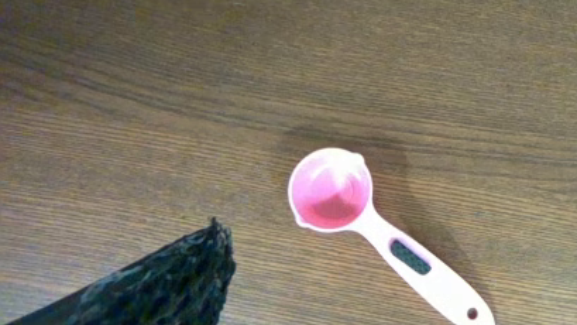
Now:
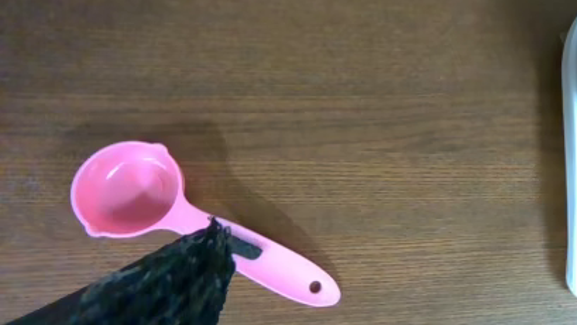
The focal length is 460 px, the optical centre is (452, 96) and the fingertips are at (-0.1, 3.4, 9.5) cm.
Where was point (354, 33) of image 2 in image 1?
[533, 71]
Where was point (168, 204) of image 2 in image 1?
[357, 208]
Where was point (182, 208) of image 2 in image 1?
[369, 215]
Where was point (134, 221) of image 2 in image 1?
[329, 218]
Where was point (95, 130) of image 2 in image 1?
[306, 133]
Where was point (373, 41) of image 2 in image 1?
[550, 81]
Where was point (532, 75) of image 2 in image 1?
out of view
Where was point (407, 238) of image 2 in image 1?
[565, 283]
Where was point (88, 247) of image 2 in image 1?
[290, 234]
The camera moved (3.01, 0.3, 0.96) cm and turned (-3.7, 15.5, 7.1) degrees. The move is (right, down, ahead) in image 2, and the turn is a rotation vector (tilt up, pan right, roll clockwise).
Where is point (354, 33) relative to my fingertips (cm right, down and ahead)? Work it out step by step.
Same point in image 1: (533, 71)
Lens distortion: small
With the camera's turn undone = (533, 71) rotated by (3.7, -15.5, -7.1) degrees = (402, 39)
Parallax in x = 402 - 354 = 48 px
Pixels from centre = 402 - 452 = -50 px
Depth = (focal length * move right - pixels from centre * move ahead) / parallax = (460 * 3.01 - (-50) * 0.96) / 48 = (1384.6 - (-48)) / 48 = 1432.6 / 48 = 29.8 cm
Right of the camera = (x - centre x) * depth / focal length = (354 - 452) * 29.8 / 460 = -6.3 cm
Down from the camera = (y - centre y) * depth / focal length = (33 - 96) * 29.8 / 460 = -4.1 cm
Offset = (right, down, depth) - fingertips = (-6.3, -4.1, 29.8) - (-0.1, 3.4, 9.5) = (-6.2, -7.5, 20.3) cm
Between the fingers? no
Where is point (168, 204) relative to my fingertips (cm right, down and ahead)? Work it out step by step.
Same point in image 1: (357, 208)
Lens distortion: small
With the camera's turn undone = (357, 208) rotated by (3.7, -15.5, -7.1) degrees = (234, 206)
Parallax in x = 234 - 168 = 66 px
Pixels from centre = 234 - 452 = -218 px
Depth = (focal length * move right - pixels from centre * move ahead) / parallax = (460 * 3.01 - (-218) * 0.96) / 66 = (1384.6 - (-209.28)) / 66 = 1593.88 / 66 = 24.1 cm
Right of the camera = (x - centre x) * depth / focal length = (168 - 452) * 24.1 / 460 = -14.9 cm
Down from the camera = (y - centre y) * depth / focal length = (204 - 96) * 24.1 / 460 = 5.7 cm
Offset = (right, down, depth) - fingertips = (-14.9, 5.7, 24.1) - (-0.1, 3.4, 9.5) = (-14.8, 2.3, 14.6) cm
Between the fingers? no
